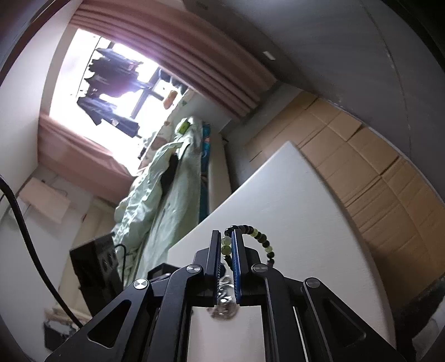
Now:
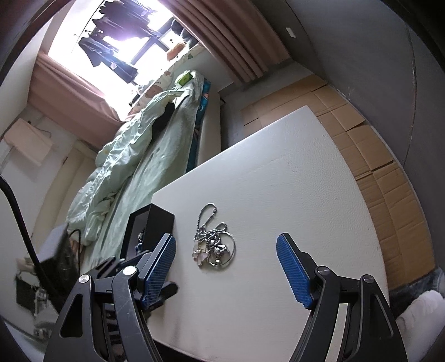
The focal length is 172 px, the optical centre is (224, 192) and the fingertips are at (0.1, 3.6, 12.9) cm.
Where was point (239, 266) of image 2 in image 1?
[243, 314]
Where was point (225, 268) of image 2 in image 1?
[232, 316]
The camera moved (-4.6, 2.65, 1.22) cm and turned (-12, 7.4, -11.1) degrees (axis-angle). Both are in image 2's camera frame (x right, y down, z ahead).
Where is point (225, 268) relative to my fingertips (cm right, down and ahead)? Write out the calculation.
Same point in image 1: (232, 316)
Lens distortion: too large to triangulate
Depth ≈ 20.7 cm
Right of the camera ≈ 0.1 cm
Down from the camera ≈ 9.8 cm
From the fingertips = (right, down, depth) − fingertips = (0.1, 9.8, 20.7) − (0.1, 3.6, 12.9) = (0.0, 6.2, 7.8) cm
Would closing now pinch that exact spot? no
